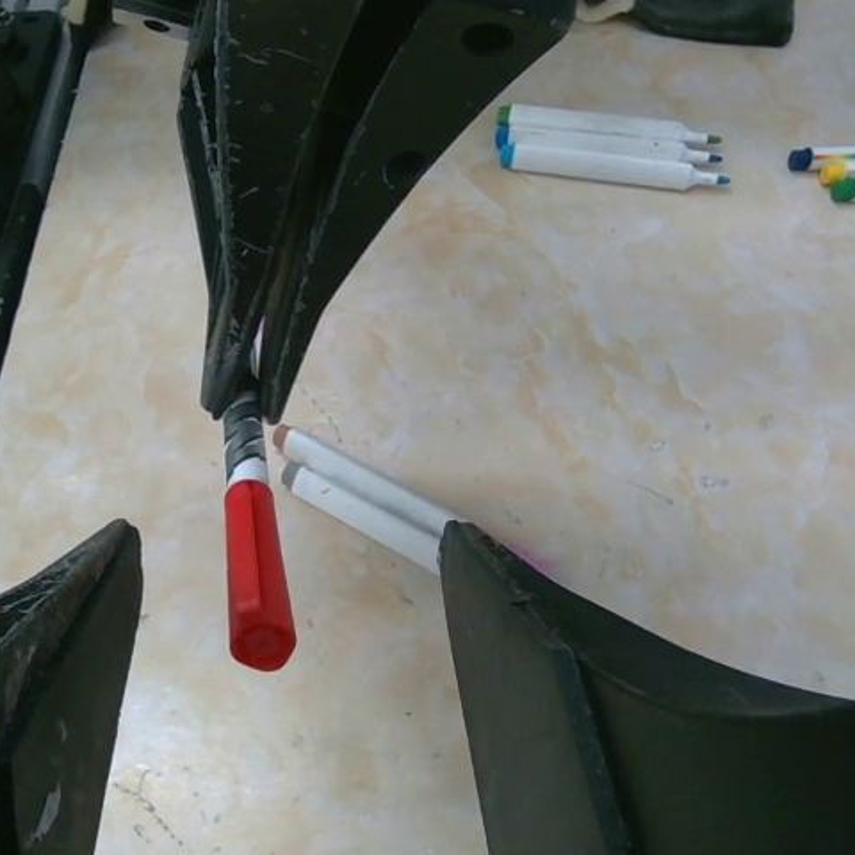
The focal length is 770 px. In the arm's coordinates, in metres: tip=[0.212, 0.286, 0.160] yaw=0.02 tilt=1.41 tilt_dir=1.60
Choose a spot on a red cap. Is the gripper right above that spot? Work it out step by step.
Red cap: pixel (262, 624)
Spot straight below the gripper: (329, 703)
Offset right in the image ≈ -0.006 m
Offset up in the image ≈ -0.018 m (measured parallel to the ground, though from here the point appears above the landing spot)
Image right, in the arm's axes = (cos(yaw), sin(yaw)) = (cos(0.02), sin(0.02)) = (1.000, 0.020)
Image up, in the arm's axes = (-sin(yaw), cos(yaw)) = (-0.020, 1.000)
Move = offset right × image right + offset up × image up = -0.006 × (1.000, 0.020) + (-0.018) × (-0.020, 1.000) = (-0.006, -0.018) m
New position = tip + move = (0.212, 0.286) + (-0.006, -0.018) = (0.206, 0.268) m
Distance to move = √((-0.006)² + (-0.018)²) = 0.019 m
Lined up (within 0.02 m)? 0.019 < 0.02, so yes
